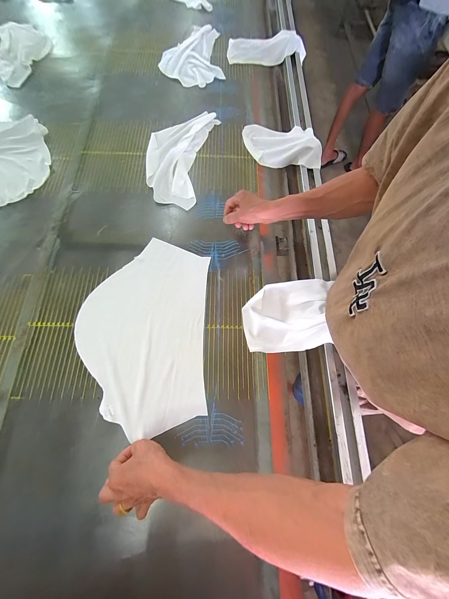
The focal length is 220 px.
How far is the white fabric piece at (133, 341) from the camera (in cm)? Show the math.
Edges: (151, 238), (148, 438)
Real span ≈ 41.9 cm
Span in the image = √((151 − 148)² + (438 − 238)²) = 200 px
Distance = focal length × real span ÷ span in the image = 220 × 41.9 ÷ 200 = 46.1 cm
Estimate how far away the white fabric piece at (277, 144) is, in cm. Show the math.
Edges: (244, 145), (322, 149)
Real span ≈ 21.6 cm
Span in the image = √((322 − 244)² + (149 − 145)²) = 78 px
Distance = focal length × real span ÷ span in the image = 220 × 21.6 ÷ 78 = 60.9 cm
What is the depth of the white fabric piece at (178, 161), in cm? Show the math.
Edges: (205, 111), (176, 206)
Real span ≈ 27.6 cm
Span in the image = √((205 − 176)² + (206 − 111)²) = 99 px
Distance = focal length × real span ÷ span in the image = 220 × 27.6 ÷ 99 = 61.3 cm
